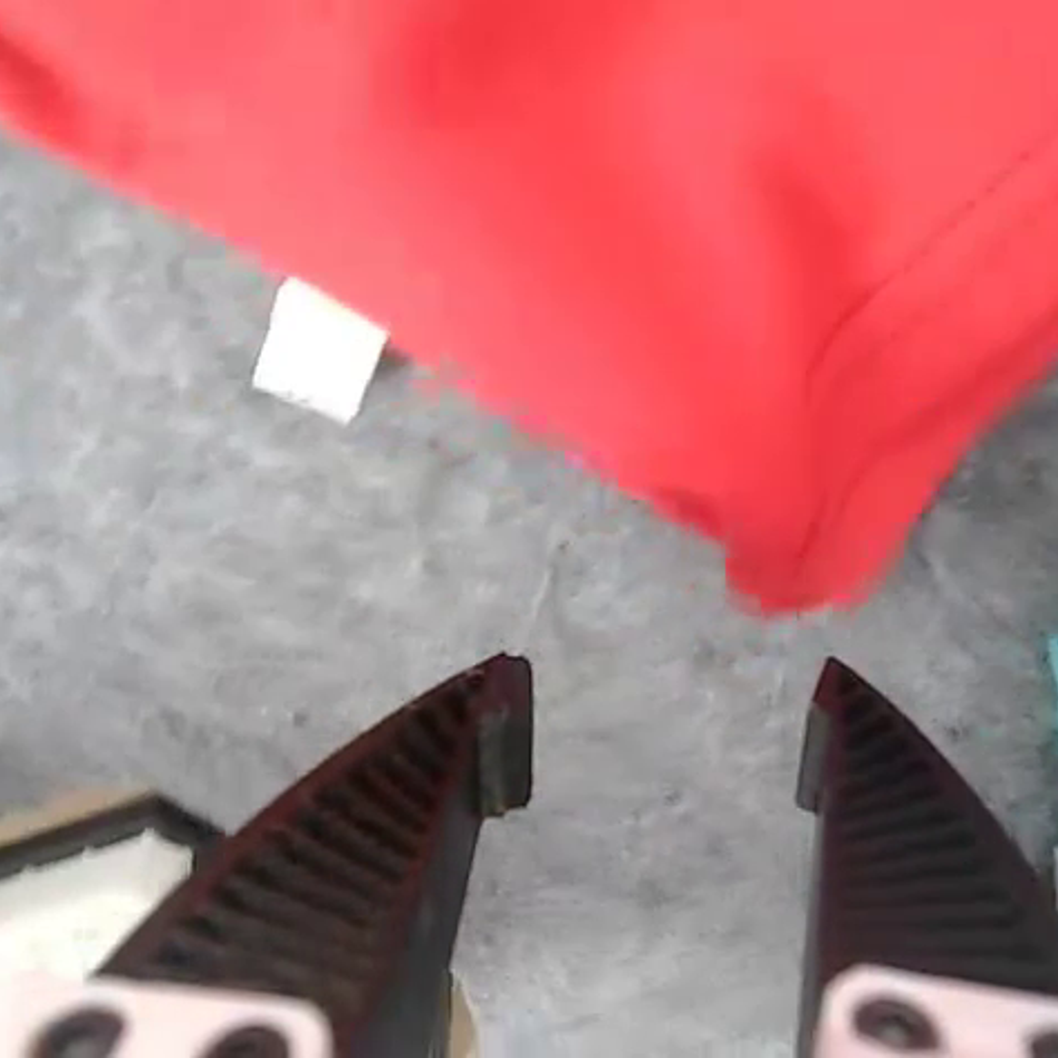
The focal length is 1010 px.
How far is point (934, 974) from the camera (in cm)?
7.9
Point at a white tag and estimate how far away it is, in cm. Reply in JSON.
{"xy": [322, 349], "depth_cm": 14.7}
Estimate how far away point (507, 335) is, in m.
0.143
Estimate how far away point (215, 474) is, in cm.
16.1
